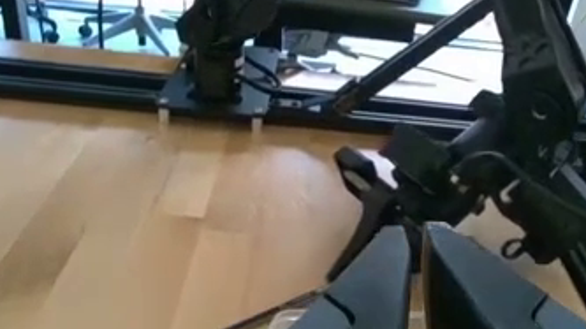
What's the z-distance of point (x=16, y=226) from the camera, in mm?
about 498 millimetres
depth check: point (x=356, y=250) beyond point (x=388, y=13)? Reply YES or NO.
NO
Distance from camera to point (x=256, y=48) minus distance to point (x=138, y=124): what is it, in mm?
about 154 millimetres
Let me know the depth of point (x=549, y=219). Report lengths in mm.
about 450 millimetres
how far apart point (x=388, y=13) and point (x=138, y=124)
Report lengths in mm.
about 476 millimetres
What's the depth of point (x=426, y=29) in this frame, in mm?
about 943 millimetres
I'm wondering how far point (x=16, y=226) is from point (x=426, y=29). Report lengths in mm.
about 697 millimetres
